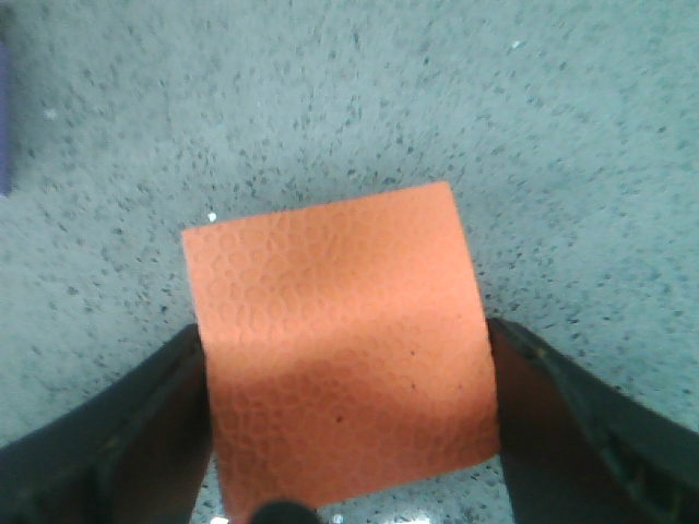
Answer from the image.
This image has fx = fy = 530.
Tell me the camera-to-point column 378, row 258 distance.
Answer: Approx. 11.2 cm.
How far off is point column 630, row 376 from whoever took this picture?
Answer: Approx. 18.7 cm.
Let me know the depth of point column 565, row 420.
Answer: Approx. 8.4 cm.
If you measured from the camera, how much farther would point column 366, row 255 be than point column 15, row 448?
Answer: Approx. 4.3 cm.
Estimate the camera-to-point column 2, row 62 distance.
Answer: Approx. 19.8 cm.
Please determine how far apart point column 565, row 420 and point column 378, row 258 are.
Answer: Approx. 4.6 cm.
